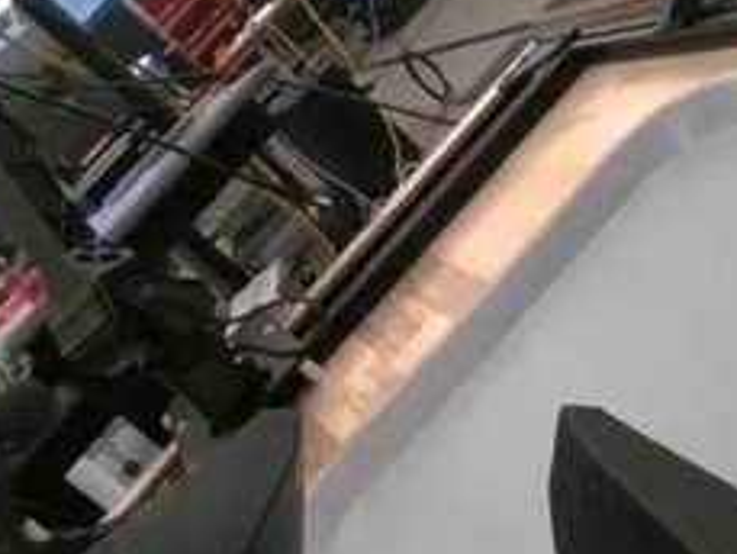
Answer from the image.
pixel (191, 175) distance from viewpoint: 61.9 in
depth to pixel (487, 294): 23.0 in
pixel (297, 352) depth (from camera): 32.3 in
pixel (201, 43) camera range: 195.1 in
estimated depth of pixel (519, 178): 31.2 in
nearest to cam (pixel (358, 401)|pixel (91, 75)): pixel (358, 401)
